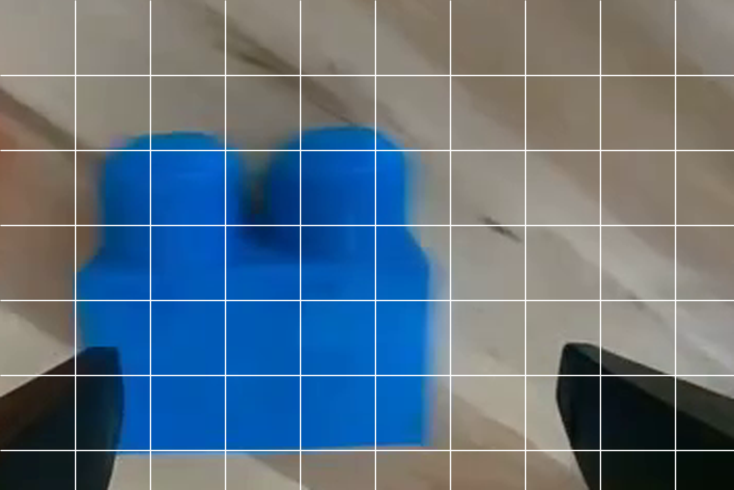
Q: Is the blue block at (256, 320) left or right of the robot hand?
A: Left
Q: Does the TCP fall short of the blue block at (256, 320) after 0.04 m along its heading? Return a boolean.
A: False
